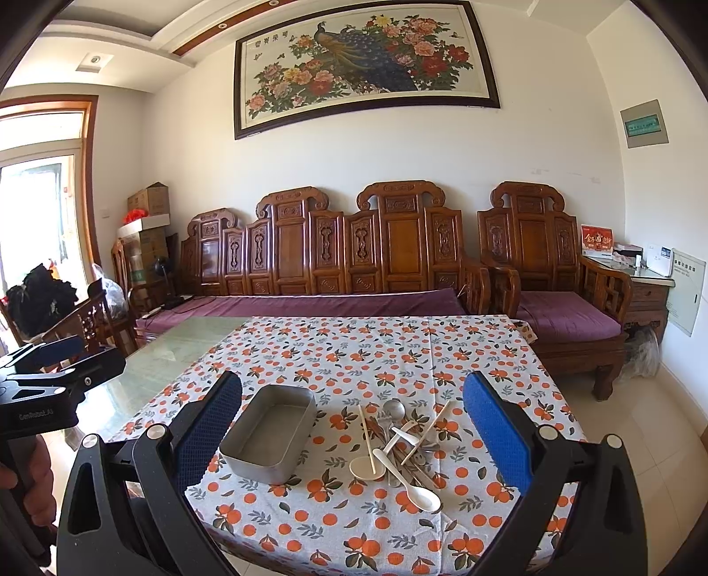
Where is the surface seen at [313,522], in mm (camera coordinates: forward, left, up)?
(291, 57, -320)

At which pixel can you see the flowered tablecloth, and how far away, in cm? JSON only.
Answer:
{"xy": [398, 349], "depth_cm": 75.4}

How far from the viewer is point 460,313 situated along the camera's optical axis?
3.894 ft

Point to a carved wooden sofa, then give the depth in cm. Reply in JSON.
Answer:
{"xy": [354, 247], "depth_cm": 163.0}

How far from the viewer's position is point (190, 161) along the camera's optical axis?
1786 millimetres

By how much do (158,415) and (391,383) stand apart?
1.924 feet

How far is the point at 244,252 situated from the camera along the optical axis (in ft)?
5.964

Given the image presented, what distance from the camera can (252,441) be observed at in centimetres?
45.0

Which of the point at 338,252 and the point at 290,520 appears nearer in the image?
the point at 290,520

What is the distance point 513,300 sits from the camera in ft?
3.048

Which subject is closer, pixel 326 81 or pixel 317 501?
pixel 317 501

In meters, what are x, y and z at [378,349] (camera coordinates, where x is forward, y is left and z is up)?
(0.764, -0.073, -0.144)

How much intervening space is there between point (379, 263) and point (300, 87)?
1346 millimetres

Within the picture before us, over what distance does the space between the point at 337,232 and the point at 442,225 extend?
0.635 metres

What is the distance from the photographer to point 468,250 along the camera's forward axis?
1558mm

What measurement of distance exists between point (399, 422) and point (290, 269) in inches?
55.88

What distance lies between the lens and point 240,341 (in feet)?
2.908

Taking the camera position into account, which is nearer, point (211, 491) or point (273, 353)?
point (211, 491)

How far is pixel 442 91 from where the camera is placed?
126.1cm
